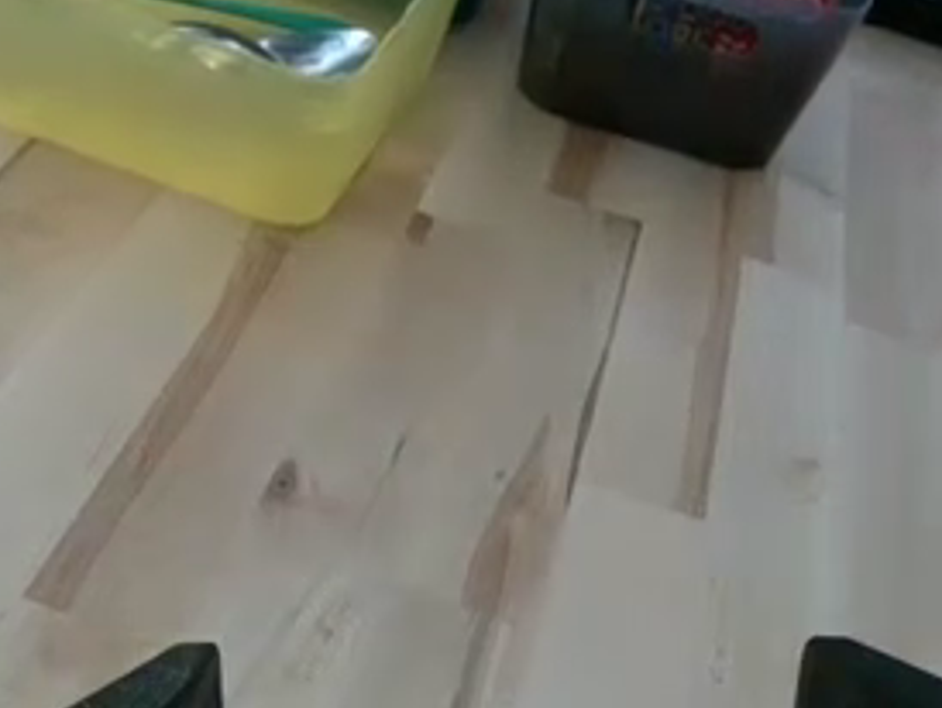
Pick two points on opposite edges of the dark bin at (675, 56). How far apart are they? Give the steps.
Real size ≈ 14.2 cm
Opposite edges: (520, 62), (860, 12)
Apparent size = √((860 − 520)² + (62 − 12)²) = 344 px
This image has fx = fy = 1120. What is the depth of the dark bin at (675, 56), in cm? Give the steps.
Depth = focal length × real size ÷ apparent size = 1120 × 14.2 ÷ 344 = 46.2 cm
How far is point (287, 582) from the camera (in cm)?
31.0
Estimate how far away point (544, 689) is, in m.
0.304
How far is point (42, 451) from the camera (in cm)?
32.2
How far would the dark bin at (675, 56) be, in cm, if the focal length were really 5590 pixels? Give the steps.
Depth = focal length × real size ÷ apparent size = 5590 × 14.2 ÷ 344 = 230.8 cm
